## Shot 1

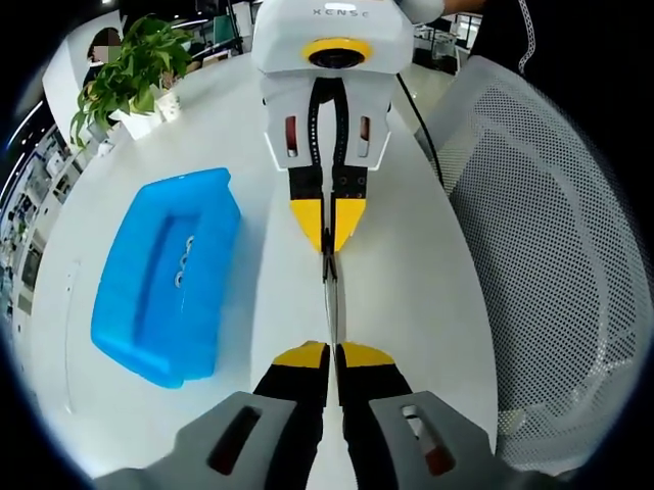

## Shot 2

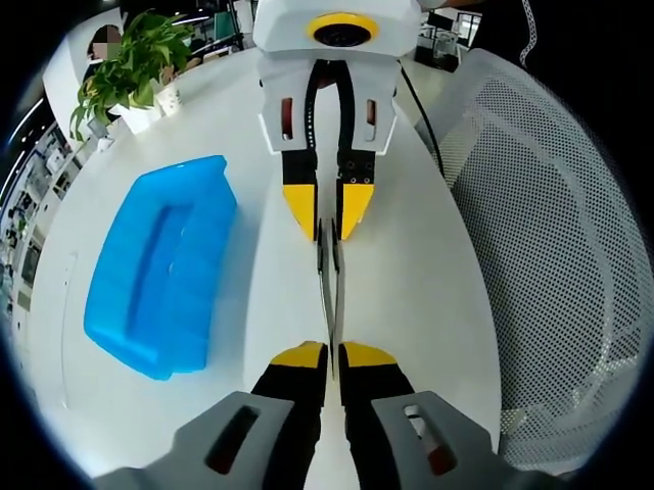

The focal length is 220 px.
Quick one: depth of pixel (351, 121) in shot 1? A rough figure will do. Approximately 12 cm
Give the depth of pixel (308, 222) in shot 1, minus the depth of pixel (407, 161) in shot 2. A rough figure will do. -7 cm
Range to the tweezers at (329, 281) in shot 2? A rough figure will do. Approximately 15 cm
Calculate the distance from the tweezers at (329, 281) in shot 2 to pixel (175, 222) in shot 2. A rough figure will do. Approximately 17 cm
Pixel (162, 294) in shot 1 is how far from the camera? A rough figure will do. Approximately 15 cm
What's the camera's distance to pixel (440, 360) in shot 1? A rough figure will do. Approximately 13 cm
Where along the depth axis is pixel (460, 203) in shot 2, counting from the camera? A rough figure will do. Approximately 22 cm
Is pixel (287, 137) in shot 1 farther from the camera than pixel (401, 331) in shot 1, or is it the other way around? Pixel (401, 331) in shot 1
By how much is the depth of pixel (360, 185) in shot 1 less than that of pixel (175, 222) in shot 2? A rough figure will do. 4 cm
